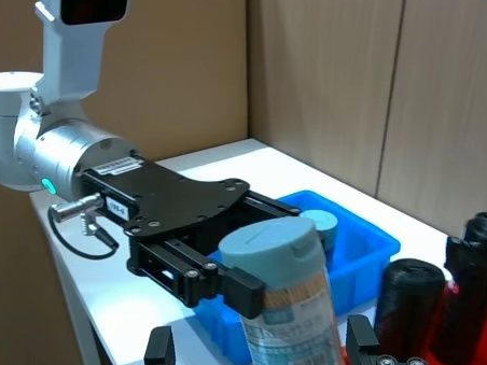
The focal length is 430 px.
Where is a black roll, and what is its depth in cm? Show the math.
Location: (414, 283)
Edges: (379, 301), (433, 317)
Span in the image = √((433 − 379)² + (317 − 301)²) = 56 px
Physical span ≈ 3.9 cm
Distance from the camera = focal length × physical span ÷ span in the image = 430 × 3.9 ÷ 56 = 29.9 cm
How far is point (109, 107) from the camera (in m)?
0.794
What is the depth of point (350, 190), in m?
0.778
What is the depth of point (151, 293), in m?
0.526
